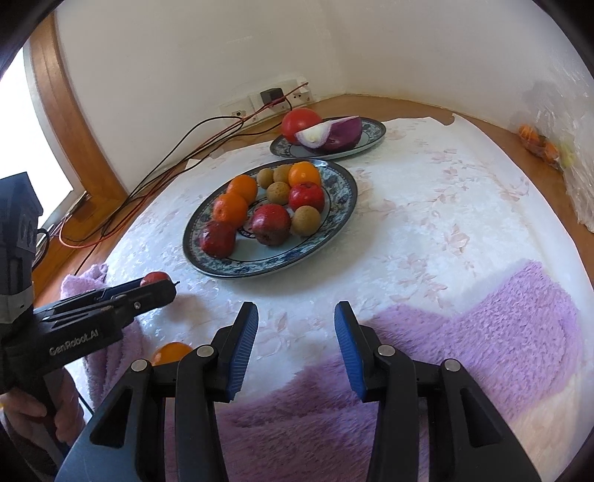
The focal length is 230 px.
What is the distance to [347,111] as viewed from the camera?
1.509ft

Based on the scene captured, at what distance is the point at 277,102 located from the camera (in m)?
0.502

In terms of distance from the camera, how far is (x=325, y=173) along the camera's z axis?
23.4 cm

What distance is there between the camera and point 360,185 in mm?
220

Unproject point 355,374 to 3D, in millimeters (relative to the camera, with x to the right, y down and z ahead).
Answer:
(22, 47, 75)

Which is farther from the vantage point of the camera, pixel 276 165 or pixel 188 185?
pixel 188 185

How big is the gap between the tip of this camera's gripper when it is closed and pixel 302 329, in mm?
14

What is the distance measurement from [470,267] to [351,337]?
10.9 centimetres

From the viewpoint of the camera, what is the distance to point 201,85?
437 millimetres

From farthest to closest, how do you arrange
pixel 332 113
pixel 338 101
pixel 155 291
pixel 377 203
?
pixel 338 101
pixel 332 113
pixel 377 203
pixel 155 291

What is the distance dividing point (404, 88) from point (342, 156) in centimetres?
43.8

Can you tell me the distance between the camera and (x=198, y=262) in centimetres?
18.0

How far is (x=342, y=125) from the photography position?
222 millimetres

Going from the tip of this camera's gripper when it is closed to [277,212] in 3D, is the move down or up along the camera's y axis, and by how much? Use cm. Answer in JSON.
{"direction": "up", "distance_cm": 6.6}

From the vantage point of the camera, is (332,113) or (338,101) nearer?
(332,113)

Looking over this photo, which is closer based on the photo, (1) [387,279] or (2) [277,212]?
(1) [387,279]

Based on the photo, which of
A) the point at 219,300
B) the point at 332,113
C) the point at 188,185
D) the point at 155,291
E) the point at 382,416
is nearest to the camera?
the point at 382,416

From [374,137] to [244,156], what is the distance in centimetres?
22.7

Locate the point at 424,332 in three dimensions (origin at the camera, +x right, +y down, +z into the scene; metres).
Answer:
(0.065, 0.041, 0.096)

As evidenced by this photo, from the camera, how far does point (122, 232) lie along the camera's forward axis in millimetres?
340

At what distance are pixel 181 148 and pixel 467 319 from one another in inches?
25.71

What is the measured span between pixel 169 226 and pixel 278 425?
28.5cm

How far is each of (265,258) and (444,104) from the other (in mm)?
555

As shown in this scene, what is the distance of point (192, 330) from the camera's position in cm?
15.5

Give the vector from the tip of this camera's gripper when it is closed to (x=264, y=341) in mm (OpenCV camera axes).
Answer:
(-21, 21, 6)

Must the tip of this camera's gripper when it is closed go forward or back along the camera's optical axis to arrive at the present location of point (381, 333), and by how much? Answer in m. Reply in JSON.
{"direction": "back", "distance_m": 0.019}

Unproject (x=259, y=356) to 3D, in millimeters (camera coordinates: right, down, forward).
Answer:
(-23, 66, 129)
